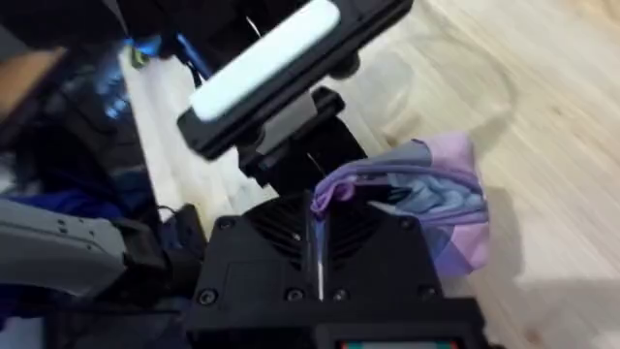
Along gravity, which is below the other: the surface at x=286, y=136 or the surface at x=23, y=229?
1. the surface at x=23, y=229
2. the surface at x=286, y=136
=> 2. the surface at x=286, y=136
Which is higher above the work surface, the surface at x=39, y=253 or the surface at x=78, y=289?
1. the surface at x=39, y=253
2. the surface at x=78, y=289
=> 1. the surface at x=39, y=253
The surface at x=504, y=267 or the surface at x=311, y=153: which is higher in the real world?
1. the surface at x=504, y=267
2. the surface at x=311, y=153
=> 2. the surface at x=311, y=153
